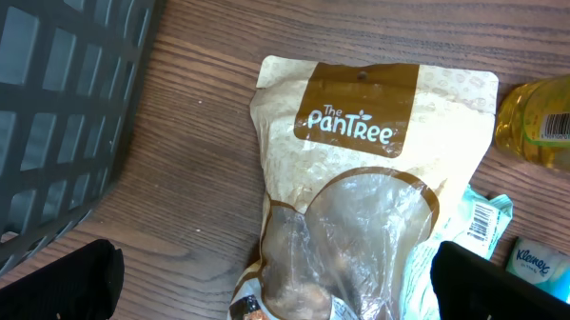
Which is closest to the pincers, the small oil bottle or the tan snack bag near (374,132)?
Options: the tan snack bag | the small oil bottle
the tan snack bag
